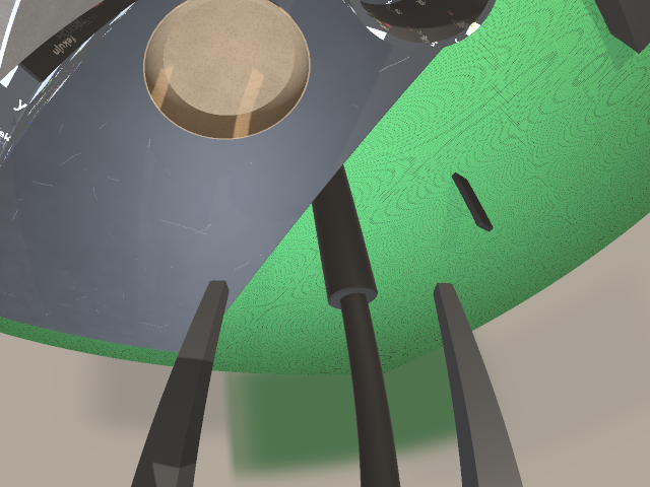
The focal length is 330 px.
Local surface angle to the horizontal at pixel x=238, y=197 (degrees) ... 0
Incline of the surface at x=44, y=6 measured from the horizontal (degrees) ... 90
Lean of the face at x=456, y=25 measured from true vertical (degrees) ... 0
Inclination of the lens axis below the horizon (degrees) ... 35
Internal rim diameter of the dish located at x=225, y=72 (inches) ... 5
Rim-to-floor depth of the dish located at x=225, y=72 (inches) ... 1
